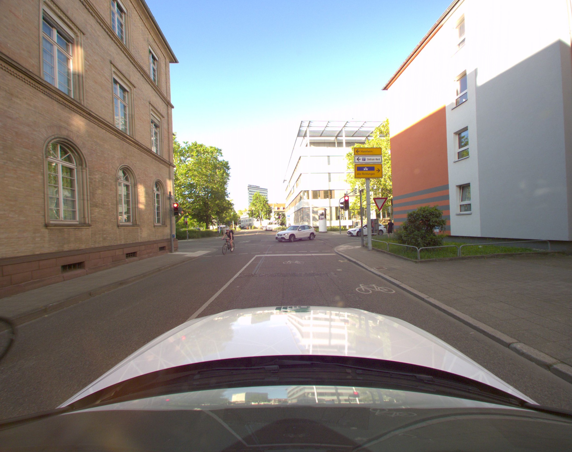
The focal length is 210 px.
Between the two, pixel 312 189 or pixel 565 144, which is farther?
pixel 312 189

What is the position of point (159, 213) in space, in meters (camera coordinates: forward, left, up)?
(13.70, 8.35, 0.73)

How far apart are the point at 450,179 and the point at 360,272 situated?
885 centimetres

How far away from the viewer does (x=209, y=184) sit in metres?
34.8

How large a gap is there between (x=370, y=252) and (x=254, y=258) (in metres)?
5.69

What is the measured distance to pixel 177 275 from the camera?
7.57 metres

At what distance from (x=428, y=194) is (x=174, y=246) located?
16.9 meters

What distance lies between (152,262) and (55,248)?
3.57 m

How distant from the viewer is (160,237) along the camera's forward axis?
13155 millimetres

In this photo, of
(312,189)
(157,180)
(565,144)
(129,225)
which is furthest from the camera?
(312,189)

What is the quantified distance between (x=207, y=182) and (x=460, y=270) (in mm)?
35225

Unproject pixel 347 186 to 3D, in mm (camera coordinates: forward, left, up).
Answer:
(44043, -11725, 7818)

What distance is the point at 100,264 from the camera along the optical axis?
324 inches

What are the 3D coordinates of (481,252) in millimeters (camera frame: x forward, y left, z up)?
(7724, -6917, -994)

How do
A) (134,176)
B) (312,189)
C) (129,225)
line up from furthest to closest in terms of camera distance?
(312,189), (134,176), (129,225)

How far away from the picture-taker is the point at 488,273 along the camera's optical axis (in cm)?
559

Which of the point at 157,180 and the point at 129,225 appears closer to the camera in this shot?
the point at 129,225

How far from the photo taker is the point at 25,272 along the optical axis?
5.64 meters

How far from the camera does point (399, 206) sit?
643 inches

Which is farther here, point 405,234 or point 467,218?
point 467,218

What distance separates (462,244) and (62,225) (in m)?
15.0

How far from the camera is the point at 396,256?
352 inches

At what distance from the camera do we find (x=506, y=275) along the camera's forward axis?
17.2 ft
